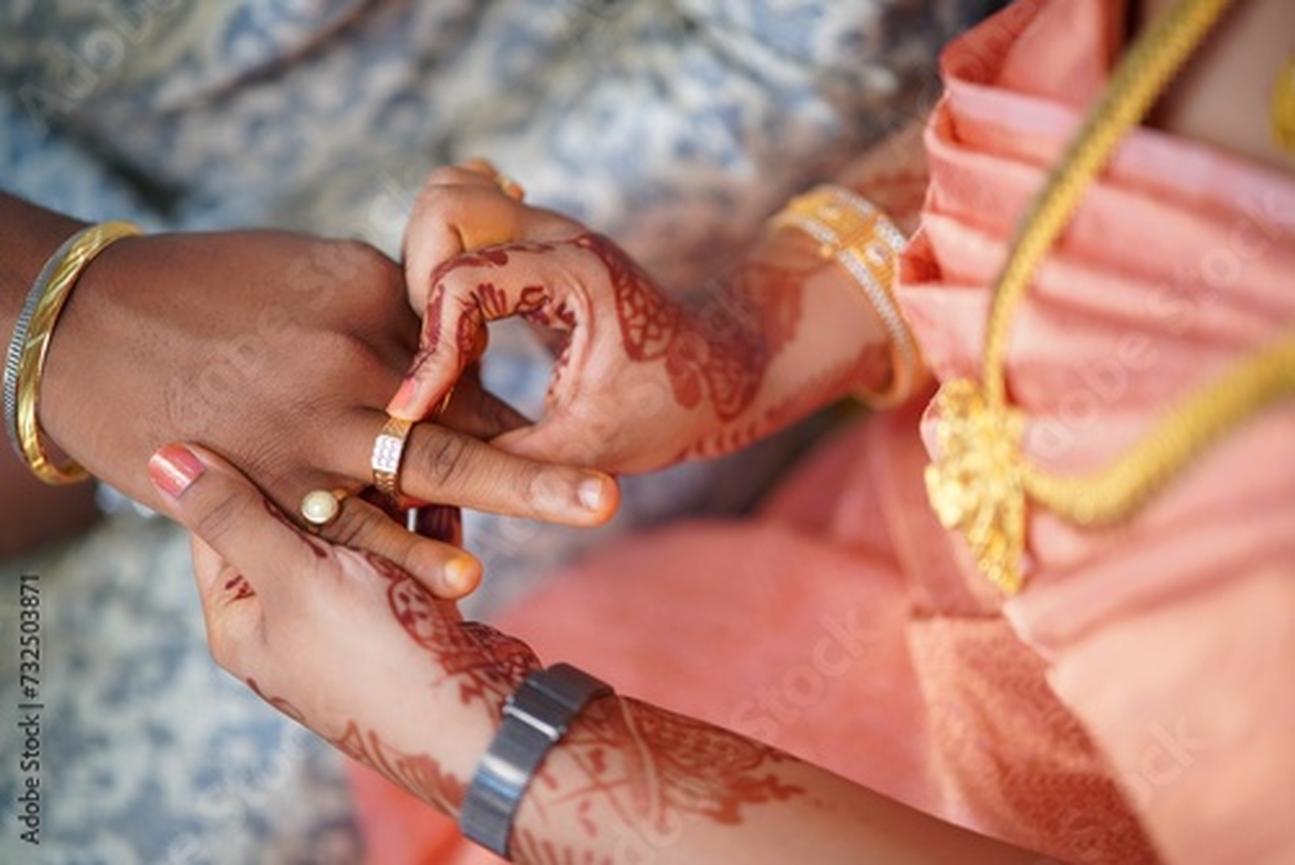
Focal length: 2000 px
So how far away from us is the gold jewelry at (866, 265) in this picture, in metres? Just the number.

0.597

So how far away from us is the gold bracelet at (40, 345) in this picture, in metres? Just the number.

0.546

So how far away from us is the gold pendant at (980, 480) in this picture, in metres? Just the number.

0.459

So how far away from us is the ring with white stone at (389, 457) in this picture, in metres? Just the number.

0.514

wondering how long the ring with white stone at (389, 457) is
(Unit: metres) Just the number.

0.020

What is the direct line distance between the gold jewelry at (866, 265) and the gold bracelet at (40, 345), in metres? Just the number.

0.239

